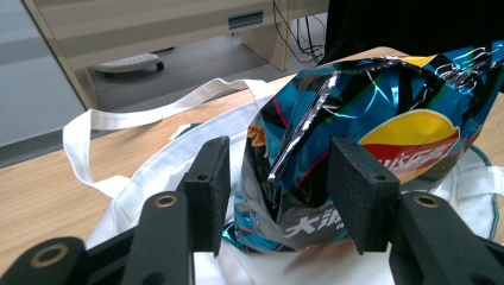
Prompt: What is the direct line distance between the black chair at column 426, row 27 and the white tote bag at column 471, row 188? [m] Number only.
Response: 1.351

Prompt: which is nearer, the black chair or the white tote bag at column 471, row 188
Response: white tote bag

